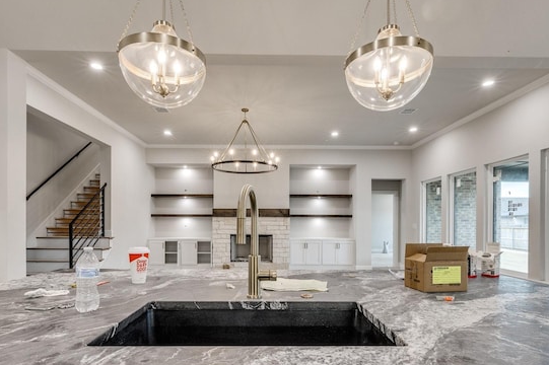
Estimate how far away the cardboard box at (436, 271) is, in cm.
140.3
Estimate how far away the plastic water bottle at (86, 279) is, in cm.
111.5
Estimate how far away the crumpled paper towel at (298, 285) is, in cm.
146.4
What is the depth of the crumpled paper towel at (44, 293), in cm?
132.9
